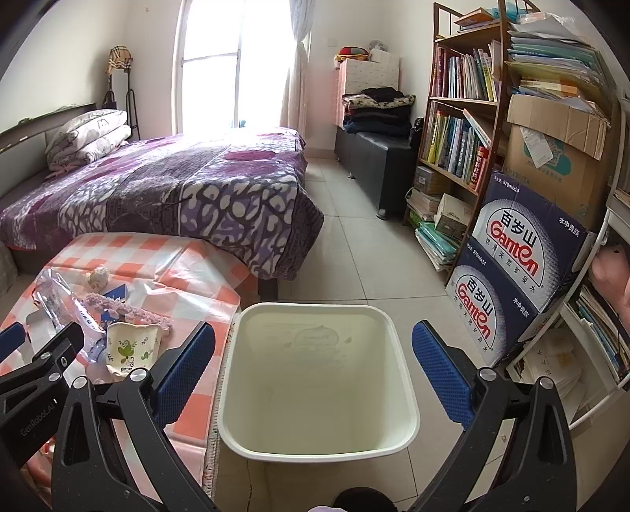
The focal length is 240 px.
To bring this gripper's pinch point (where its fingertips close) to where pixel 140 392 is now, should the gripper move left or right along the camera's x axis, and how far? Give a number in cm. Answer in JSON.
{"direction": "left", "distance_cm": 5.7}

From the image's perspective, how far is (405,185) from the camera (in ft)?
3.619

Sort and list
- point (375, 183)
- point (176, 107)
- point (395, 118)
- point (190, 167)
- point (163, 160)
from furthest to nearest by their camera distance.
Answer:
point (176, 107) > point (395, 118) > point (375, 183) > point (163, 160) > point (190, 167)

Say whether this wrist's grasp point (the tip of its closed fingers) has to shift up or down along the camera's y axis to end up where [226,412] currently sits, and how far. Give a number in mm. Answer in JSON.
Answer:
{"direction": "down", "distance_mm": 133}

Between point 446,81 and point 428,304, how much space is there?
915 mm

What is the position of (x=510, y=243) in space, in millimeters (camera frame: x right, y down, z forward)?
(528, -38, 499)

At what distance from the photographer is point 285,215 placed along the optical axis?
0.544 metres

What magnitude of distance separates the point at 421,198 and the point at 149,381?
1132 millimetres

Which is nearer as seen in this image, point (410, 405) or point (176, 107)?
point (410, 405)

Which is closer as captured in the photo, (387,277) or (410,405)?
(410,405)

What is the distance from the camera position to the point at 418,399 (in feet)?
1.555

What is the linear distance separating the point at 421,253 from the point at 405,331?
468mm

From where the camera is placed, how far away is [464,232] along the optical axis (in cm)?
75.5

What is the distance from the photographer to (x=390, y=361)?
30.7cm

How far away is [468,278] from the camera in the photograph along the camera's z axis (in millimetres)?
669

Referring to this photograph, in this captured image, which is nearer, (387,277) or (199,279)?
(199,279)

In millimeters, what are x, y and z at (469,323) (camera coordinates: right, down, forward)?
(495, 212, 645)

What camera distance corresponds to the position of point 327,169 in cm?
200.1

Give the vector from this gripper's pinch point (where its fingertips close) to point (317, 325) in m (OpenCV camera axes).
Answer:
(0.002, 0.070, 0.243)

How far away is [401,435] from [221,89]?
288.3 cm

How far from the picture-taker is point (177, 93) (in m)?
1.873

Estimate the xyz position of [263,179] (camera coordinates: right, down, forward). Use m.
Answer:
(-0.125, -0.188, 0.556)

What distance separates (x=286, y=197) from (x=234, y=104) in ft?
7.461

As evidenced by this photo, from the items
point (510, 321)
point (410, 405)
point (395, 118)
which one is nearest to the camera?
point (410, 405)

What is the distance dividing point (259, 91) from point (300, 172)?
200.3 cm

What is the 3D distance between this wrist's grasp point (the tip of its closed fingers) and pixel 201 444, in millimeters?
201

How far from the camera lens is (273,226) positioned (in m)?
0.524
